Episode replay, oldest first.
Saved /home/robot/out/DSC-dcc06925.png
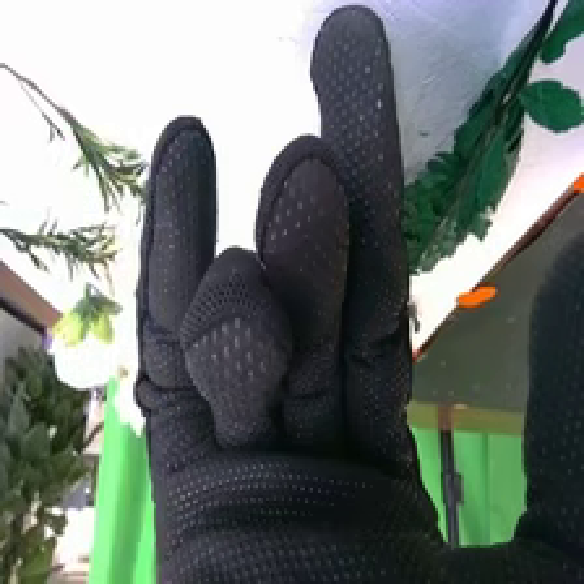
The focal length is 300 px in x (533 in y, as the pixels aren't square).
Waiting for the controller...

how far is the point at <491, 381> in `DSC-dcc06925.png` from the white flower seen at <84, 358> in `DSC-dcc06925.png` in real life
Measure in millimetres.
Approximately 353 mm.
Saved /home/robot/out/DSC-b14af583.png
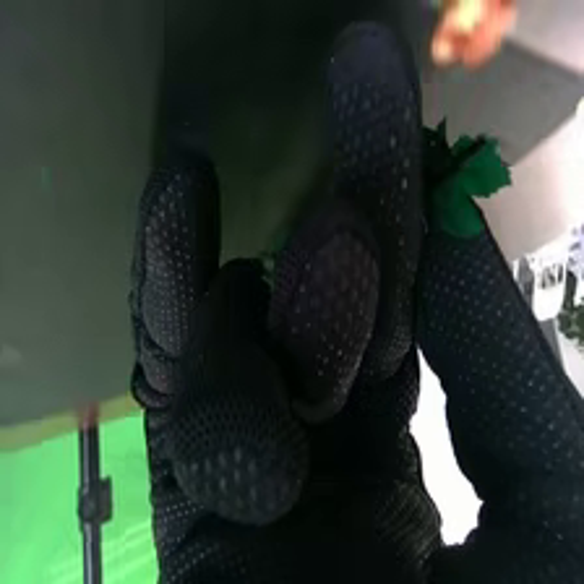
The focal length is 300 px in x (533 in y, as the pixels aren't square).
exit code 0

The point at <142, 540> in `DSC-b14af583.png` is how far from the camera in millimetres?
The point at <142, 540> in `DSC-b14af583.png` sits about 961 mm away.
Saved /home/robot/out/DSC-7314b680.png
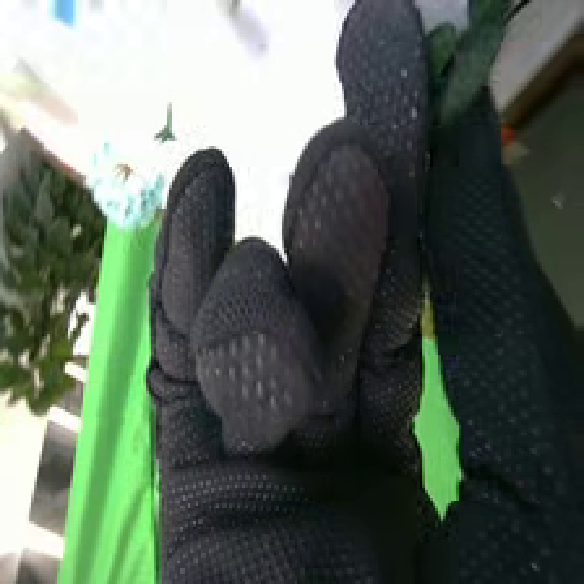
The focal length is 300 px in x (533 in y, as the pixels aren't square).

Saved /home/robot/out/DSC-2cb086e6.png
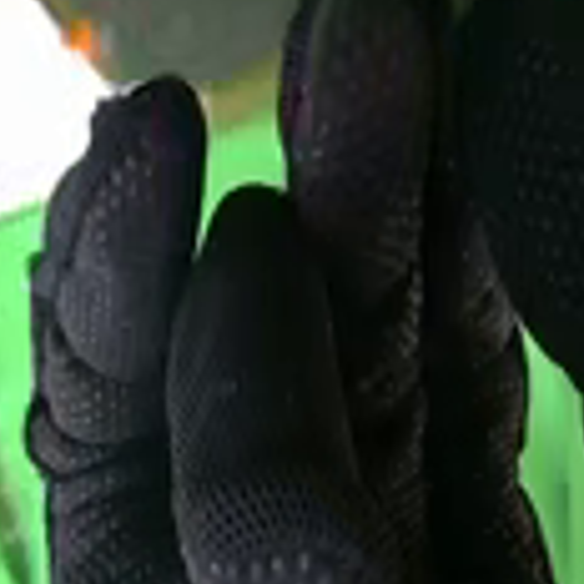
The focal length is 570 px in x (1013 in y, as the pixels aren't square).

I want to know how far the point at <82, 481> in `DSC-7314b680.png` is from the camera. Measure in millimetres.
That's 1146 mm.
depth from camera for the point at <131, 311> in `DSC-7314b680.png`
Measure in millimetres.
1180 mm.
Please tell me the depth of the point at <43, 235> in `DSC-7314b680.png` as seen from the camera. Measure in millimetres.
It's about 2244 mm away.
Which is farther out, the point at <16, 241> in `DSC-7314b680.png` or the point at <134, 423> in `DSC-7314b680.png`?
Probably the point at <16, 241> in `DSC-7314b680.png`.
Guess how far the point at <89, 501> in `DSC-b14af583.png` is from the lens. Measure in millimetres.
361 mm.
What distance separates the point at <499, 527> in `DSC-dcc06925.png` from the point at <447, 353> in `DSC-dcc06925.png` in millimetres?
It's about 1319 mm.
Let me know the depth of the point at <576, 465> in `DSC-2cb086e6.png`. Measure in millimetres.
Maybe 1320 mm.
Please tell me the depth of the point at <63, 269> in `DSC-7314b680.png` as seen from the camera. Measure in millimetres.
About 2335 mm.
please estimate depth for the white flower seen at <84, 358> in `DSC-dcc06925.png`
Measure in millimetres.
I'd say 194 mm.
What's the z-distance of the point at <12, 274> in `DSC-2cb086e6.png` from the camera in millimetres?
Roughly 1250 mm.
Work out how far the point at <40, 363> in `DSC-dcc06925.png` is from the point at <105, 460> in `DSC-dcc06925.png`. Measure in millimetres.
roughly 1680 mm
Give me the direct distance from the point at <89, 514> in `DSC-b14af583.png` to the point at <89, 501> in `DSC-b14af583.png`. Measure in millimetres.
Looks like 9 mm.
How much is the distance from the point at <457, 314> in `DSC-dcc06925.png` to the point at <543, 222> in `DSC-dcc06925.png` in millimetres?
Just about 68 mm.
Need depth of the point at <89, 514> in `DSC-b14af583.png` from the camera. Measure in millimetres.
Close to 359 mm.
